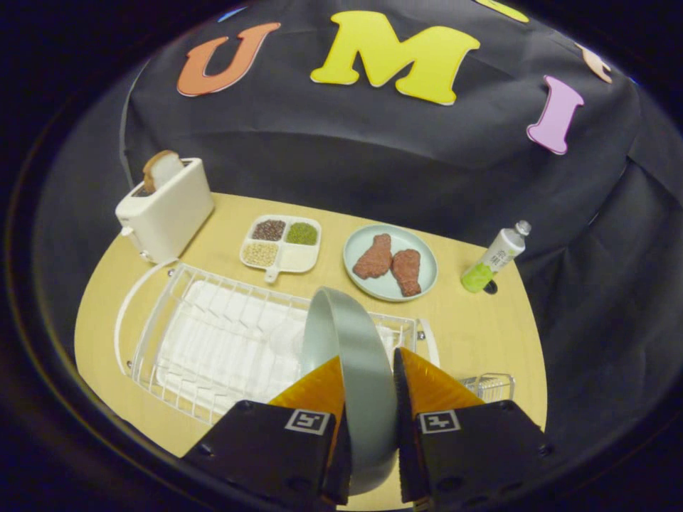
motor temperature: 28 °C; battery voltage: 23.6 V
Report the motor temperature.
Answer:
28 °C
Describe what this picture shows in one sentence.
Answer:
A gripper holds a pale green-grey dish over a white wire rack on a light wooden table, with a toaster, a divided dish, a plate of brown food and a bottle nearby, in front of a black cloth with colourful letters.
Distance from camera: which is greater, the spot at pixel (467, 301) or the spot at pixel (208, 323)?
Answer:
I'd go with the spot at pixel (467, 301).
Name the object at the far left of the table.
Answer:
A white toaster with bread
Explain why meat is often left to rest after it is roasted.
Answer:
Resting helps the meat keep its juices when it is cut.
